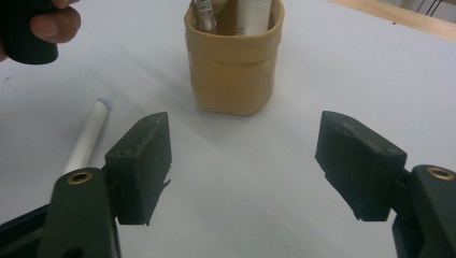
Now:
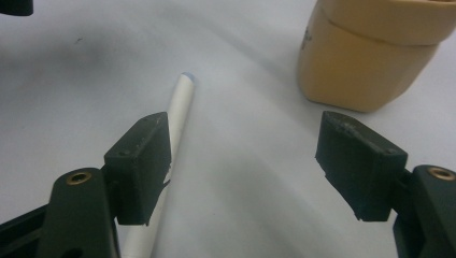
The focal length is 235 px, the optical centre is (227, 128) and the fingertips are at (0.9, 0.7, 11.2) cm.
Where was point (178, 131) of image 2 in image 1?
[89, 146]
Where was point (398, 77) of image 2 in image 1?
[254, 86]
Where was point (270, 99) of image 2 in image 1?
[173, 113]
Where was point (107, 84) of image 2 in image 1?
[33, 114]
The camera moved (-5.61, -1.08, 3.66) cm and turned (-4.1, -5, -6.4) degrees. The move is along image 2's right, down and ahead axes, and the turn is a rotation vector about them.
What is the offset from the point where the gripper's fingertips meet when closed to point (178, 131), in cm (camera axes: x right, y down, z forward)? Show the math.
In image 1: (89, 146)
Lens distortion: small
Without the rotation = (89, 146) rotated by (4.1, 5, 6.4) degrees = (115, 115)
Disparity in x = 115 - 178 = -63 px
Pixels from centre = 115 - 227 = -112 px
Depth = (focal length × move right - pixels from centre × move ahead) / disparity = (235 × (-5.61) - (-112) × 3.66) / (-63) = (-1318.35 - (-409.92)) / (-63) = -908.43 / (-63) = 14.4 cm
Right of the camera = (x - centre x) × depth / focal length = (178 - 227) × 14.4 / 235 = -3.0 cm
Down from the camera = (y - centre y) × depth / focal length = (131 - 128) × 14.4 / 235 = 0.2 cm
From the fingertips = (right, down, depth) - fingertips = (-3.0, 0.2, 14.4) - (0.9, 0.7, 11.2) = (-3.9, -0.5, 3.2) cm
Between the fingers? no
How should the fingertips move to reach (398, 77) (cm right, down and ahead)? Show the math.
In image 1: (254, 86)
Lens distortion: small
Without the rotation = (254, 86) rotated by (4.1, 5, 6.4) degrees = (281, 72)
Disparity in x = 281 - 398 = -117 px
Pixels from centre = 281 - 227 = 54 px
Depth = (focal length × move right - pixels from centre × move ahead) / disparity = (235 × (-5.61) - 54 × 3.66) / (-117) = (-1318.35 - 197.64) / (-117) = -1515.99 / (-117) = 13.0 cm
Right of the camera ≈ 9.6 cm
Down from the camera ≈ -2.9 cm
From the fingertips = (right, down, depth) - fingertips = (9.6, -2.9, 13.0) - (0.9, 0.7, 11.2) = (8.7, -3.6, 1.8) cm
Between the fingers? no
